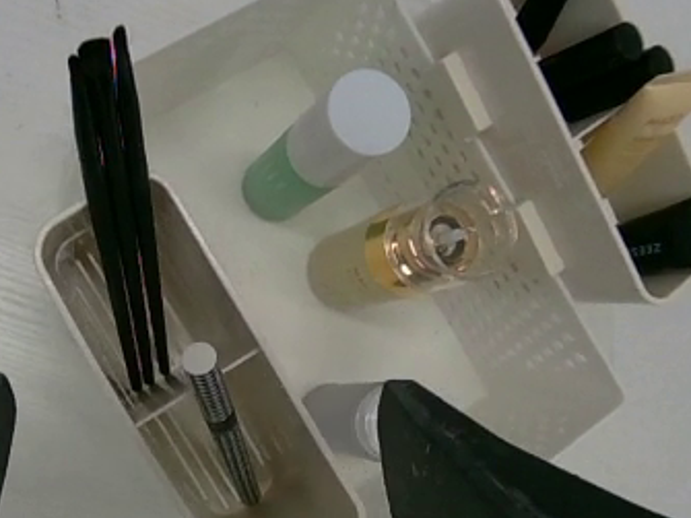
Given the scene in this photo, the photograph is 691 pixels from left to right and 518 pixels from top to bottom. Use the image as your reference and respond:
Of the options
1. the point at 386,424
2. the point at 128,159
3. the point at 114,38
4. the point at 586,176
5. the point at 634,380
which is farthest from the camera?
the point at 634,380

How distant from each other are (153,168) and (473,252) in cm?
15.3

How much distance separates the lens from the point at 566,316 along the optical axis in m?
0.32

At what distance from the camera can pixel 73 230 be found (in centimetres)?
22.8

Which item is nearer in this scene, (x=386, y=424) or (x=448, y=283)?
(x=386, y=424)

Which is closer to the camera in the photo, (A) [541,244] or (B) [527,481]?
(B) [527,481]

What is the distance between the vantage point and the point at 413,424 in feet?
0.42

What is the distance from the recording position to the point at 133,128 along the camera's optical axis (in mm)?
205

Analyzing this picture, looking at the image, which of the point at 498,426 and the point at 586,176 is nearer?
the point at 586,176

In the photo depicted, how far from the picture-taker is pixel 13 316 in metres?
0.33

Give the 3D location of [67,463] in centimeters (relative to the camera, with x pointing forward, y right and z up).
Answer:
(33.2, -12.0, -8.8)

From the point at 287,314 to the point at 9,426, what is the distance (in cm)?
23.4

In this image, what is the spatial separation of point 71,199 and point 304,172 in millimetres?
115

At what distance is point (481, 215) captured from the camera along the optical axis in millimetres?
292

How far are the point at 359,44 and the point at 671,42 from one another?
22.6cm

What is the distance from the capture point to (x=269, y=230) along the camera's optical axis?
0.38 meters

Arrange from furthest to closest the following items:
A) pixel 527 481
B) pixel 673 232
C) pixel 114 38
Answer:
pixel 673 232 > pixel 114 38 > pixel 527 481

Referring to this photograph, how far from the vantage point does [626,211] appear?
0.32 m

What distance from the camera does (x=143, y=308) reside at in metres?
0.24

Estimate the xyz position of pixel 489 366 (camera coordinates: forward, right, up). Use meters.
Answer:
(0.389, 0.067, -0.051)

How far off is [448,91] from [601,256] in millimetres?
78

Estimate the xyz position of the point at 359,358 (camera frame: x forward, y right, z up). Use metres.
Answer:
(0.385, 0.006, -0.047)

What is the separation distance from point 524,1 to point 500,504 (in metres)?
0.24
